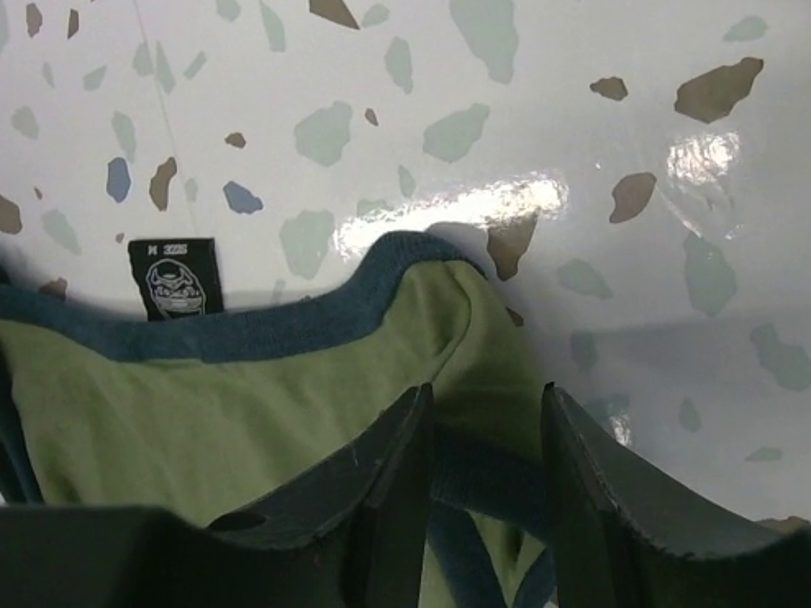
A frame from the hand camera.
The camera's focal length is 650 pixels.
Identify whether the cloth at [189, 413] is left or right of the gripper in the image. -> left
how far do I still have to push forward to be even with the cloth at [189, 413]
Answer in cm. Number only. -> 4.1
